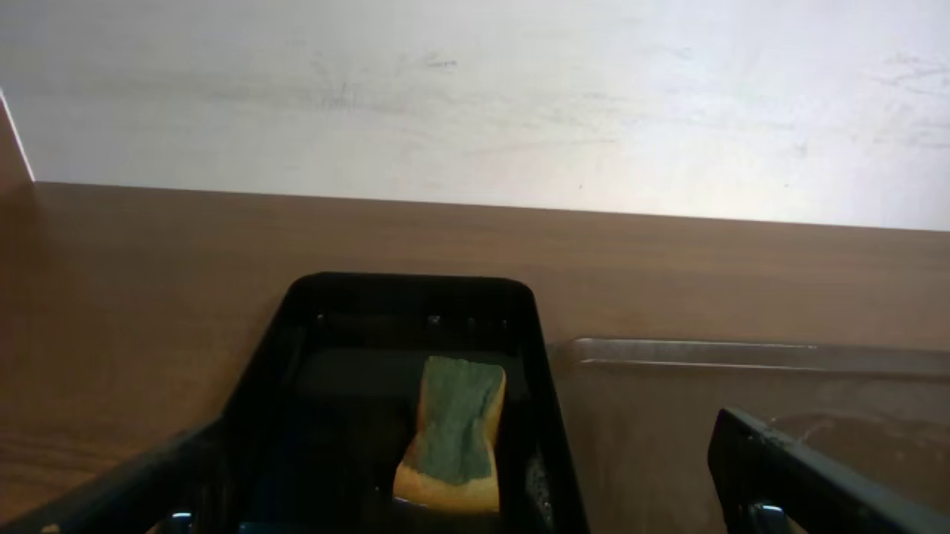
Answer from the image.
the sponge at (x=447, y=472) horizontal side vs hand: left
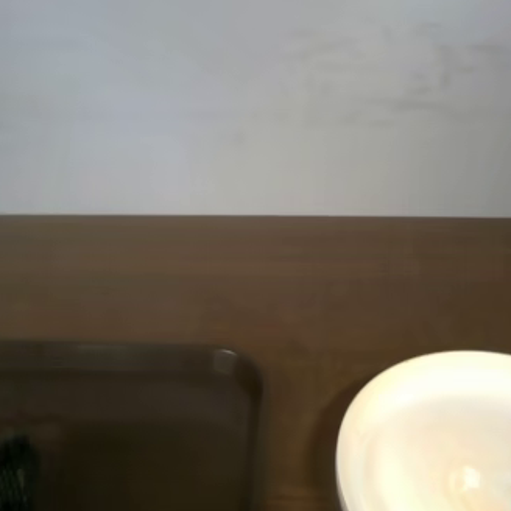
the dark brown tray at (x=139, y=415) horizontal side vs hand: left
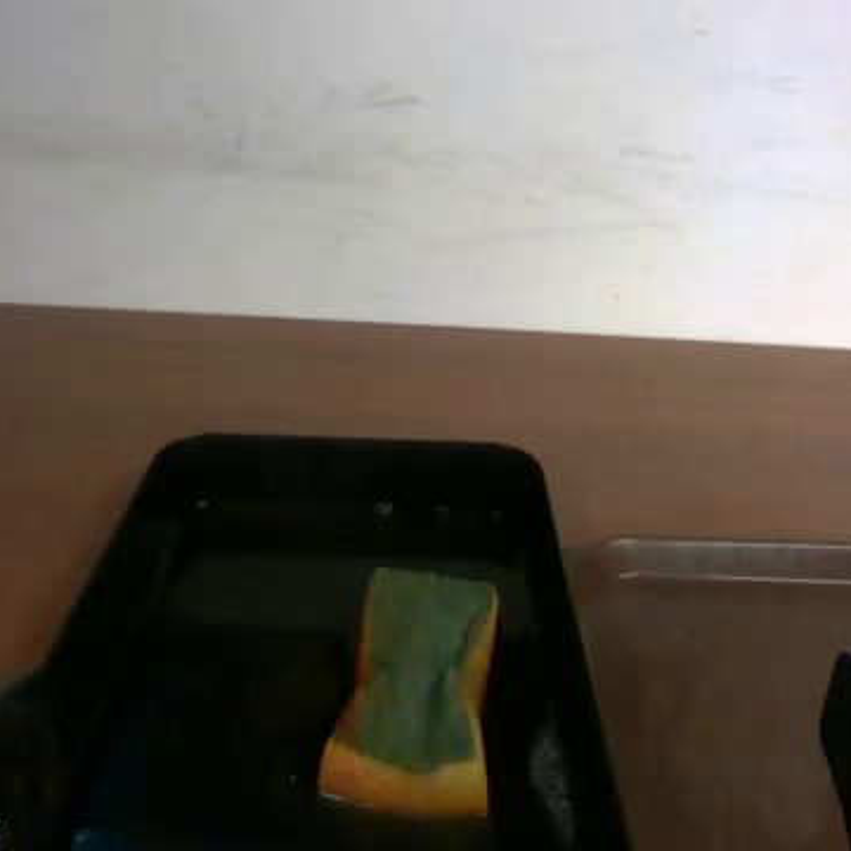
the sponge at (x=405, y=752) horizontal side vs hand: left
